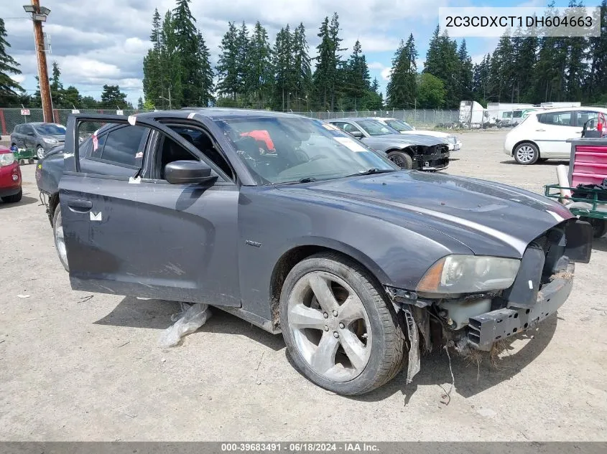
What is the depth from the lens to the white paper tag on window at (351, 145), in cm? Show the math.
Opposite edges: (333, 137), (368, 151)
Real size across the line of sight ≈ 31.6 cm
Size in the image = sqrt((368 - 333)^2 + (151 - 137)^2) = 38 px
Focal length ≈ 480 px
Distance from the camera = focal length * real size / size in the image = 480 * 31.6 / 38 = 399.2 cm
